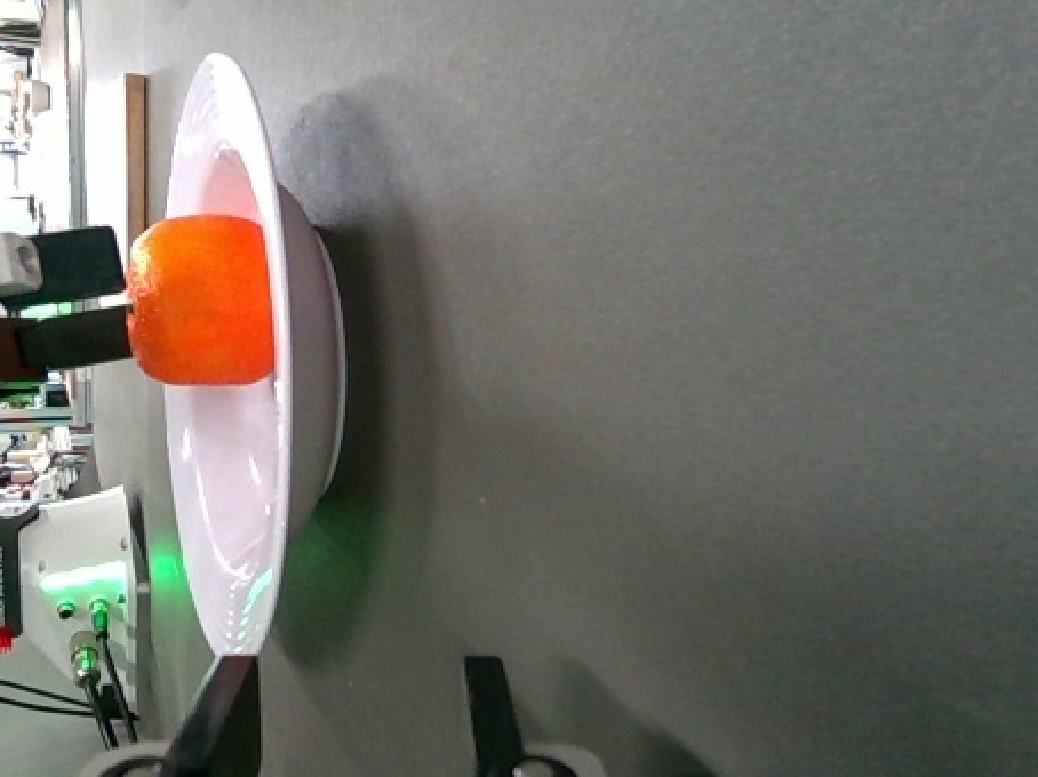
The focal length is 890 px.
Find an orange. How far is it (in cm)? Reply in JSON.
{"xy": [197, 266], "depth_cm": 30.7}
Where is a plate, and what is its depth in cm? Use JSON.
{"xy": [254, 449], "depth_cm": 36.2}
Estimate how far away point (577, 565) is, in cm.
17.2
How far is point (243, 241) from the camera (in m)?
0.312
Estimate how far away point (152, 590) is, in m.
0.805
